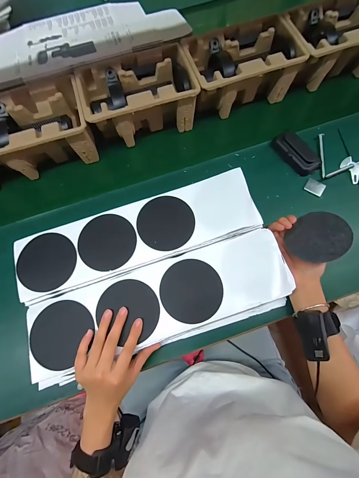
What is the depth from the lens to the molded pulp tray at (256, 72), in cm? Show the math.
Opposite edges: (198, 80), (307, 49)
Physical size across the view ≈ 25.3 cm
Apparent size = √((307 − 198)² + (80 − 49)²) = 113 px
Focal length ≈ 240 px
Depth = focal length × physical size ÷ apparent size = 240 × 25.3 ÷ 113 = 53.7 cm
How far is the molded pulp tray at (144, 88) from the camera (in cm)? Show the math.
Opposite edges: (83, 113), (198, 83)
Physical size across the view ≈ 25.9 cm
Apparent size = √((198 − 83)² + (113 − 83)²) = 119 px
Depth = focal length × physical size ÷ apparent size = 240 × 25.9 ÷ 119 = 52.2 cm
